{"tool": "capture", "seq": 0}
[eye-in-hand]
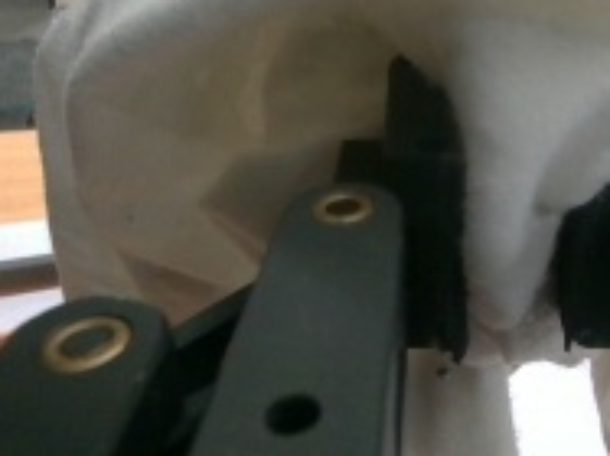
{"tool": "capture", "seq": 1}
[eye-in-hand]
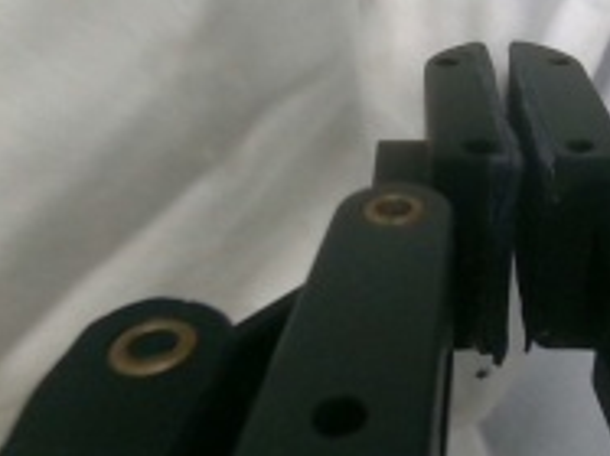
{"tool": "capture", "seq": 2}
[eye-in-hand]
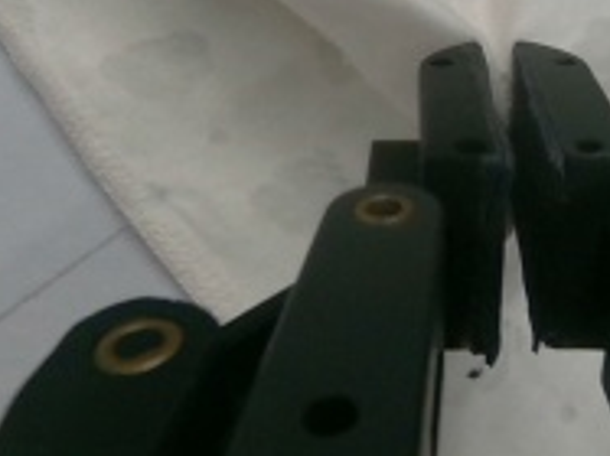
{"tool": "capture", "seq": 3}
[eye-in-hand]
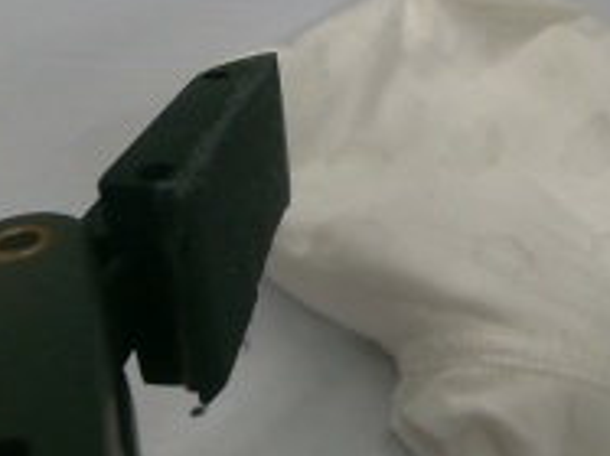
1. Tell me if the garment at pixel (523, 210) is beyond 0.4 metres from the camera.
no
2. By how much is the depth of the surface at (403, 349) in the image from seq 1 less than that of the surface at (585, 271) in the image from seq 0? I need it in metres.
0.026 metres
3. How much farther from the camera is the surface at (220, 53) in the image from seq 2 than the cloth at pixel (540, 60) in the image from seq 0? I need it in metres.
0.070 metres
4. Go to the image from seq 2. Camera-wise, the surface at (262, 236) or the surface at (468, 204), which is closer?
the surface at (468, 204)
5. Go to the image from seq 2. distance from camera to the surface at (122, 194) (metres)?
0.137 metres
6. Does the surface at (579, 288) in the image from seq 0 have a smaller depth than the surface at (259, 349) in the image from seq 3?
yes
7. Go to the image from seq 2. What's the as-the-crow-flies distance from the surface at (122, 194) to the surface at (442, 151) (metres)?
0.072 metres
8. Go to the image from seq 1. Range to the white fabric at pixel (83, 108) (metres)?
0.127 metres
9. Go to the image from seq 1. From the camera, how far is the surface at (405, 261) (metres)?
0.071 metres
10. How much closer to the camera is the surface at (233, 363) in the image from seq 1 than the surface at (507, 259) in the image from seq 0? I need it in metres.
0.020 metres
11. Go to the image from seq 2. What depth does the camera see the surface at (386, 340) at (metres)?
0.061 metres
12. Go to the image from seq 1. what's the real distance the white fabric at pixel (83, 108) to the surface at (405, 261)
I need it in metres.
0.077 metres
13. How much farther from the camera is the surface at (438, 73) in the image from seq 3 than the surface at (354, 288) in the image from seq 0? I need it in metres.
0.128 metres
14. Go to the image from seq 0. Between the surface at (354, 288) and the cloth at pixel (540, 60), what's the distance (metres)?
0.036 metres
